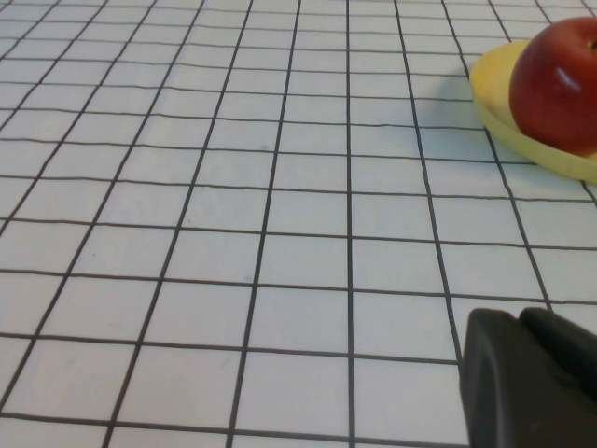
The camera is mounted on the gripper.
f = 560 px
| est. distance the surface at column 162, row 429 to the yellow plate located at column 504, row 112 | 310 mm |
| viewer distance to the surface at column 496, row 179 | 350 mm |
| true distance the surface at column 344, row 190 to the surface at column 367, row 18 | 260 mm |
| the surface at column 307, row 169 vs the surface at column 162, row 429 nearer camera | The surface at column 162, row 429 |
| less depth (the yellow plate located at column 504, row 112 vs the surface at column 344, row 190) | The surface at column 344, row 190 |
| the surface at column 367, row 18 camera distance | 533 mm |
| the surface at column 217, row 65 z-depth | 467 mm |
